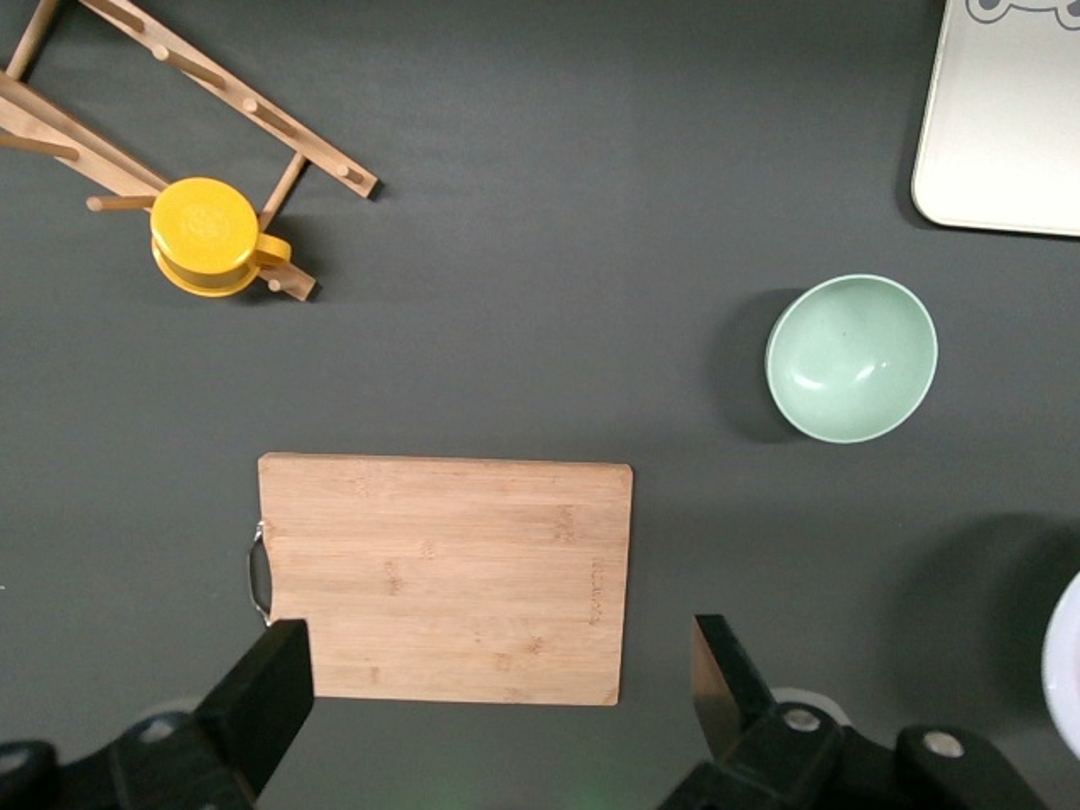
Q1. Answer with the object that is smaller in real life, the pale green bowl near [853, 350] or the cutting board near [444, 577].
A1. The pale green bowl

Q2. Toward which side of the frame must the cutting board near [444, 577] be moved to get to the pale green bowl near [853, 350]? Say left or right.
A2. Right

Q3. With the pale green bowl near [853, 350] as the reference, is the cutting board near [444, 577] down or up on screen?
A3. Down

